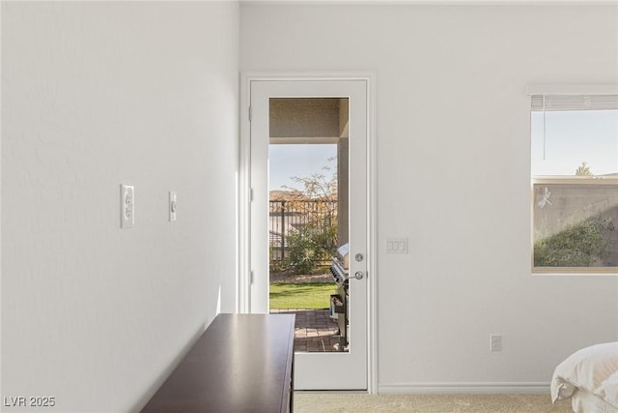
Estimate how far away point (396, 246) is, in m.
3.38
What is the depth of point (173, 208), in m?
1.63
